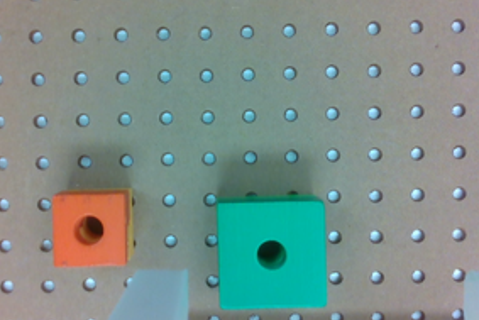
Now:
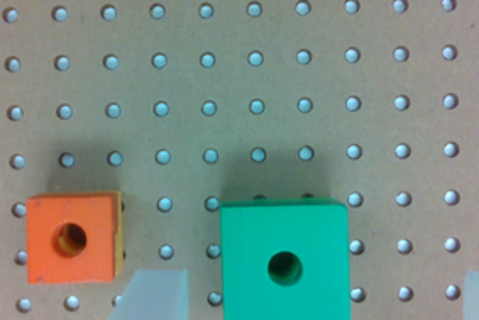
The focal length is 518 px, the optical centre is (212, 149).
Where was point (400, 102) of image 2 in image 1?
[373, 112]
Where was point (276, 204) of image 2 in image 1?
[265, 200]
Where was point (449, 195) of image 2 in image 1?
[415, 193]
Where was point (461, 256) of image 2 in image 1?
[425, 245]
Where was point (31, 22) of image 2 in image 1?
[54, 43]
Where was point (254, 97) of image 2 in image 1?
[247, 107]
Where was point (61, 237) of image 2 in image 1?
[81, 228]
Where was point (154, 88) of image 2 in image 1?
[160, 100]
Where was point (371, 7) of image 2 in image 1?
[348, 30]
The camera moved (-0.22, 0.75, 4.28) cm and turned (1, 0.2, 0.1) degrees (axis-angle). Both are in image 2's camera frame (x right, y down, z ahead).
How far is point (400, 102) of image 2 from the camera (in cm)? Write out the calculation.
Match in image 1: (373, 112)
Lens distortion: small
Corrected for the turn = (373, 112) rotated by (-1, -0.2, -0.1) degrees = (371, 121)
Shift in x = 371 - 400 = -29 px
Pixels from centre = 371 - 212 = 159 px
Depth = (focal length · move right - pixels from centre · move ahead) / shift = (518 · (-0.22) - 159 · 4.28) / (-29) = (-113.96 - 680.52) / (-29) = -794.48 / (-29) = 27.4 cm
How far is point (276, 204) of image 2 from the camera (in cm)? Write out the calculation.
Match in image 1: (265, 200)
Lens distortion: small
Corrected for the turn = (265, 200) rotated by (-1, -0.2, -0.1) degrees = (263, 209)
Shift in x = 263 - 276 = -13 px
Pixels from centre = 263 - 212 = 51 px
Depth = (focal length · move right - pixels from centre · move ahead) / shift = (518 · (-0.22) - 51 · 4.28) / (-13) = (-113.96 - 218.28) / (-13) = -332.24 / (-13) = 25.6 cm
